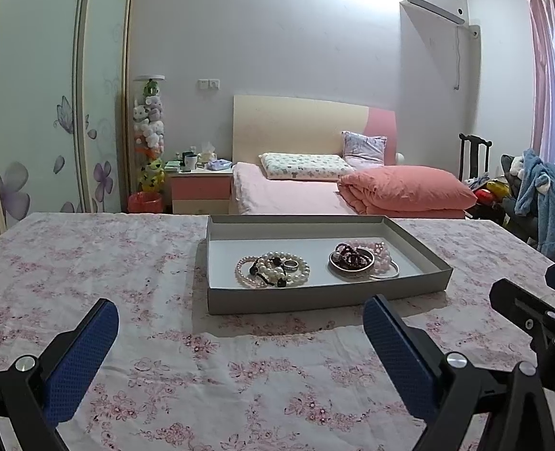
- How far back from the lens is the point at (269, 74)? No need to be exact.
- ~215 cm.
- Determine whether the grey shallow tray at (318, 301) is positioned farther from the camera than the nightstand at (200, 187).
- No.
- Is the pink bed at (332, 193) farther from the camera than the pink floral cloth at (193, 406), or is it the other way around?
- The pink bed.
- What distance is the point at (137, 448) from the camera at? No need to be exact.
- ~14 cm.
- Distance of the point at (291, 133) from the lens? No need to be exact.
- ~230 cm.
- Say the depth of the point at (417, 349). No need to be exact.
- ~7 cm.
